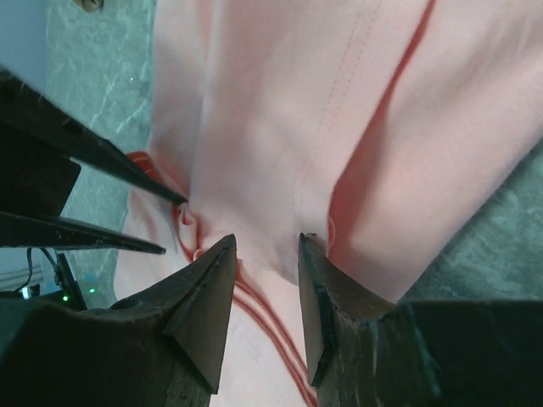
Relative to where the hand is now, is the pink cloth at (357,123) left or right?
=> right
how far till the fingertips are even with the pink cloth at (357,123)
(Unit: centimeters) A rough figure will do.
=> 2
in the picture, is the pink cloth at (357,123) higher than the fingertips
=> yes
